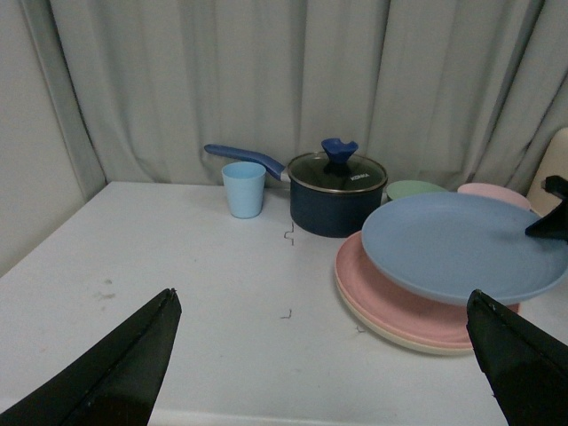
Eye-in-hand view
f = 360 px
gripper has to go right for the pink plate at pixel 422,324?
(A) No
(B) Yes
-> B
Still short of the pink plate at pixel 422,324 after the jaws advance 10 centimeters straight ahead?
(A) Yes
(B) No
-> A
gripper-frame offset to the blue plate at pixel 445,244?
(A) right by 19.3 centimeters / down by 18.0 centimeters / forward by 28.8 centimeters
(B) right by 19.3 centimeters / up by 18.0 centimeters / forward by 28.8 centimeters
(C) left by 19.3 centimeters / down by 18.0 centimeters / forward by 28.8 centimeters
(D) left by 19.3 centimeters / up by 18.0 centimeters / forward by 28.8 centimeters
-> A
